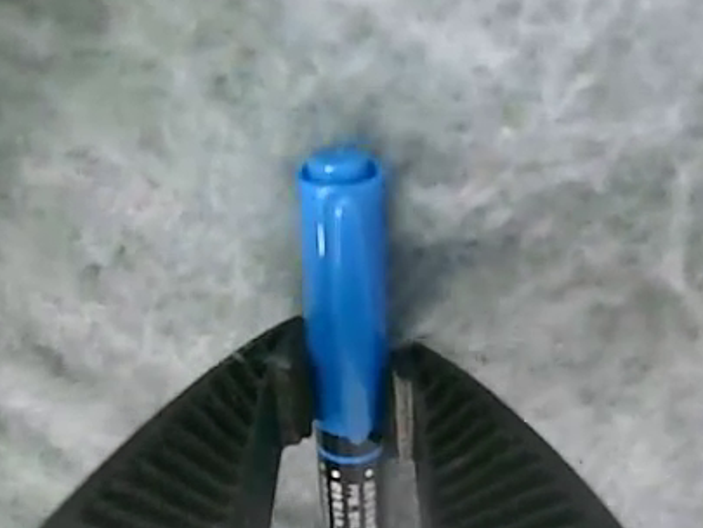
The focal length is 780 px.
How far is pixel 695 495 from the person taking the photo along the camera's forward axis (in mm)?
132

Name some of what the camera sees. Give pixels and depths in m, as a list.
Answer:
- blue marker (342, 263): 0.111 m

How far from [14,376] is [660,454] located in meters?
0.105

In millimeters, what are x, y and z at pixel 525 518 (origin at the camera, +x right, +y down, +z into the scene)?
(20, 29, 91)

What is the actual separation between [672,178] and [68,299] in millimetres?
90

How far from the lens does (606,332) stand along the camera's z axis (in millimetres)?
118

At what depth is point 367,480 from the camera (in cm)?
12.7

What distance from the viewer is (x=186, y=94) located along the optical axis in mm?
105

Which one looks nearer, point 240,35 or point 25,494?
point 240,35

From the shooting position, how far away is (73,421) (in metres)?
0.133

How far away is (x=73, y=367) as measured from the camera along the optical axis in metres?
0.128

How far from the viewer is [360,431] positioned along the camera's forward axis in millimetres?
122

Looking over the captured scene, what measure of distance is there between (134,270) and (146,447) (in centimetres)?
2.8

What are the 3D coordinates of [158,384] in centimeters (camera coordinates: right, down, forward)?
(-3.1, 1.9, 12.8)

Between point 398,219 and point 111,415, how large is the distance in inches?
2.32

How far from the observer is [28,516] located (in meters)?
0.145
